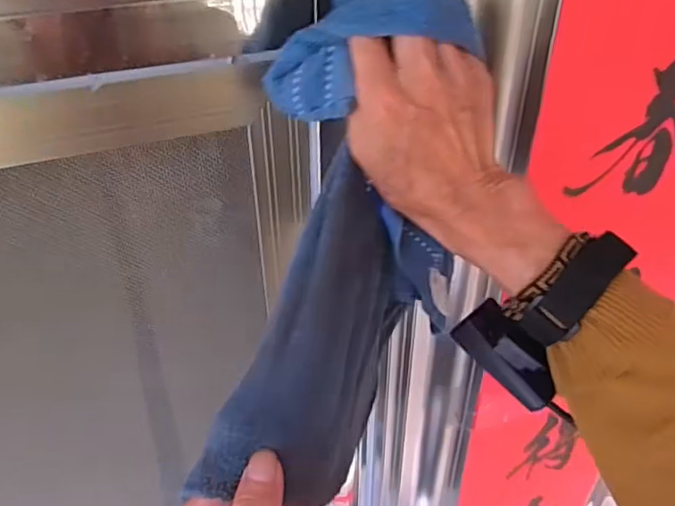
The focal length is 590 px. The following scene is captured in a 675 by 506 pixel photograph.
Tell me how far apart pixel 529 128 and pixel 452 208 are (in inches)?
4.79

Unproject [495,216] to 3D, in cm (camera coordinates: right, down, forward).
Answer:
(8.8, -2.0, 32.9)

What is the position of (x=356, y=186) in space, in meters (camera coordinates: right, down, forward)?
(0.012, -0.041, 0.361)

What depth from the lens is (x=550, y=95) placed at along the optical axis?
17.04 inches

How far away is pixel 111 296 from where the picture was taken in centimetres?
93.1

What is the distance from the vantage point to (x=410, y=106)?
31.9 centimetres

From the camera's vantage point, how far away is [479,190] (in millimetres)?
336

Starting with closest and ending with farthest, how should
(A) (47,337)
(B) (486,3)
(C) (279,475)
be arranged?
1. (C) (279,475)
2. (B) (486,3)
3. (A) (47,337)

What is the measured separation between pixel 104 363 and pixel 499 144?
0.795m

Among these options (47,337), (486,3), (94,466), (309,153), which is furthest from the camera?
(94,466)

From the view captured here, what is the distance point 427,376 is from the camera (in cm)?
56.1

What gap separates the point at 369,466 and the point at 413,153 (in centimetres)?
50.5

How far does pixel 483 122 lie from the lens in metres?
0.339

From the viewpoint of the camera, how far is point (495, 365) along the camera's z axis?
13.94 inches

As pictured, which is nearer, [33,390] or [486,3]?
[486,3]

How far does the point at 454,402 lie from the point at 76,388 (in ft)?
2.233

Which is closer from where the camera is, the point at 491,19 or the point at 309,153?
the point at 491,19

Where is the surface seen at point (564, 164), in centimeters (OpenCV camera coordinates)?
(17.3, -6.7, 45.0)

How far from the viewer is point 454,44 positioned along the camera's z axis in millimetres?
335

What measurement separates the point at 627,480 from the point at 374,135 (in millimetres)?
233

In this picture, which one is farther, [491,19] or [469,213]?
[491,19]

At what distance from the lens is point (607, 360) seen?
30.2 centimetres

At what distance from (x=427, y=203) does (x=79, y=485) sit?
37.25 inches
